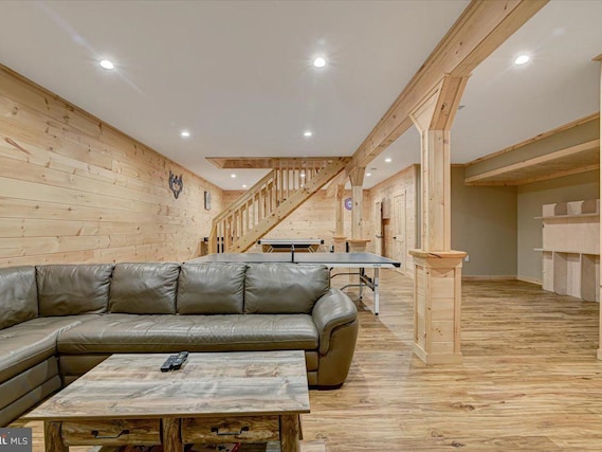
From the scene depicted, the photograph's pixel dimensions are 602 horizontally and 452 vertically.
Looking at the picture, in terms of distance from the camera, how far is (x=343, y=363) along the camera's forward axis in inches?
84.0

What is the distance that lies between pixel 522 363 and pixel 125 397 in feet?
10.2

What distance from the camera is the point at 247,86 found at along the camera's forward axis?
286 centimetres

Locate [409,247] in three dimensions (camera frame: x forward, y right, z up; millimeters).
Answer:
(6951, 2639, -516)

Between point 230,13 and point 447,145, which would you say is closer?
point 230,13

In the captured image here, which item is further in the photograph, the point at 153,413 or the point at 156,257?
the point at 156,257

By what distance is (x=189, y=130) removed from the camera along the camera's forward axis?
414cm

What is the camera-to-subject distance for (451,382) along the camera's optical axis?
7.43 feet

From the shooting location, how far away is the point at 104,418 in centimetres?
116

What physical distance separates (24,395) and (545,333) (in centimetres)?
479

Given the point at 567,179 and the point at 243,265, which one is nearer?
the point at 243,265

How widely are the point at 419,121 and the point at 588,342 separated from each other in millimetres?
2926

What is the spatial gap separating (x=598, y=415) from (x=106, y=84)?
475 centimetres

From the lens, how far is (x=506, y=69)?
256 cm

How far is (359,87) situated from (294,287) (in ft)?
6.83

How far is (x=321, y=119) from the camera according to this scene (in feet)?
12.2

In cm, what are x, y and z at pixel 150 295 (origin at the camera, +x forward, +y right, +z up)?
(260, -138, -64)

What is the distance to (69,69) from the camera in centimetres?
252

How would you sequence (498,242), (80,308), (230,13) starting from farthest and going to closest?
(498,242) > (80,308) > (230,13)

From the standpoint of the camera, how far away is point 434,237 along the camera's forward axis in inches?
100.0

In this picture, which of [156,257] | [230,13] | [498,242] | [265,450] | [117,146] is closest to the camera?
[265,450]

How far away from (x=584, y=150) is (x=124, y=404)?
18.5 feet

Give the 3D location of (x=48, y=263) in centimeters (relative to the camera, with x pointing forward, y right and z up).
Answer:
(289, -260, -38)
